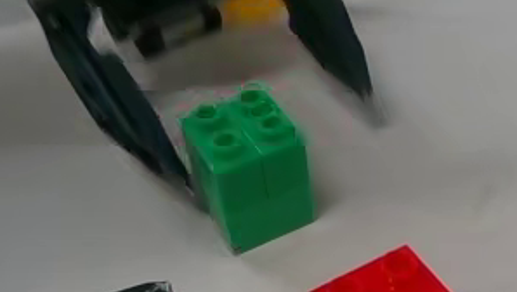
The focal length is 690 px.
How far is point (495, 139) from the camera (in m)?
0.252
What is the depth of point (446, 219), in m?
0.227
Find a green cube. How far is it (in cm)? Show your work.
Location: (245, 150)
Edges: (221, 102), (282, 233)
Span in the image = sqrt((282 - 221)^2 + (233 - 102)^2) = 145 px
True span: about 4.6 cm
Distance = focal length * true span / span in the image = 690 * 4.6 / 145 = 21.9 cm
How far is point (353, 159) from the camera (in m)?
0.251
